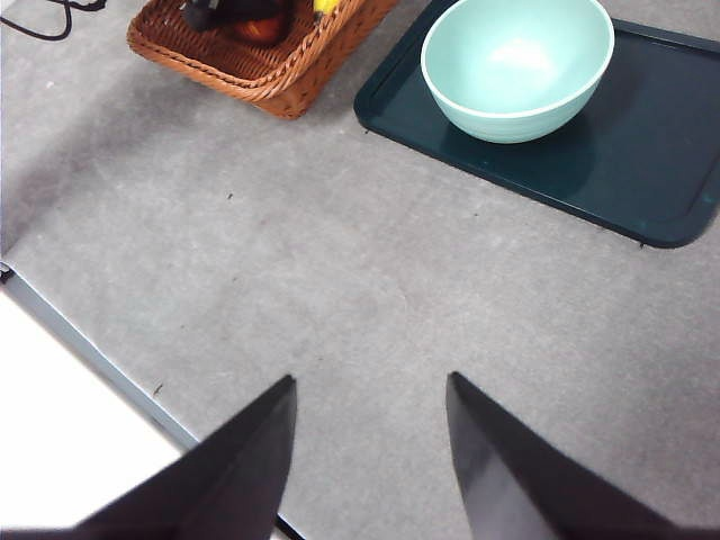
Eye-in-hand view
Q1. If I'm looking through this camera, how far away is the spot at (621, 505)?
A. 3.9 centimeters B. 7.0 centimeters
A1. B

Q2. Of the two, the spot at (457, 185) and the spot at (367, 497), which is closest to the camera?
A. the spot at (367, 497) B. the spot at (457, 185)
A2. A

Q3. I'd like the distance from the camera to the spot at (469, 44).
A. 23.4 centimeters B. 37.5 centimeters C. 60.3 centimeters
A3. B

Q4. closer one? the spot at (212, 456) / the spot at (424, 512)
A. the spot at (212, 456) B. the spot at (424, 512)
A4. A

